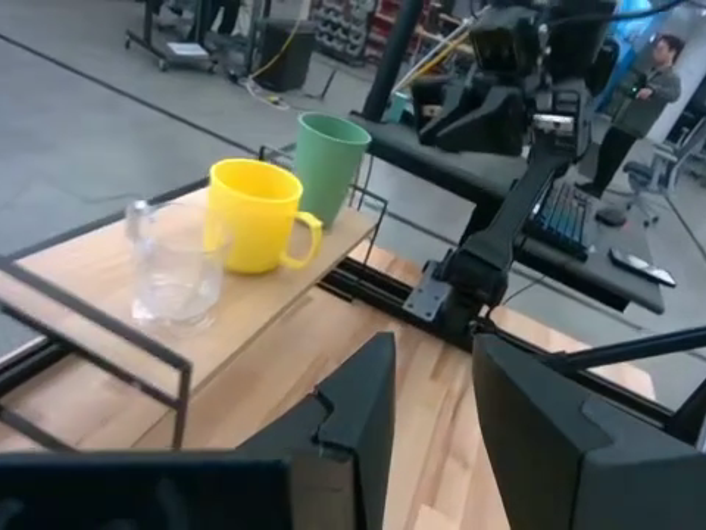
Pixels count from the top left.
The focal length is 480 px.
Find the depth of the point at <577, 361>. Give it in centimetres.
66.0 centimetres.
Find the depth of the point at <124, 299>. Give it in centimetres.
41.8 centimetres.
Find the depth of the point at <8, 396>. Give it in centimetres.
48.3 centimetres.
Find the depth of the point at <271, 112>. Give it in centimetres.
422.5 centimetres.
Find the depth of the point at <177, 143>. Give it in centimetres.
323.0 centimetres.
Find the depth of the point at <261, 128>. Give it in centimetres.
381.9 centimetres.
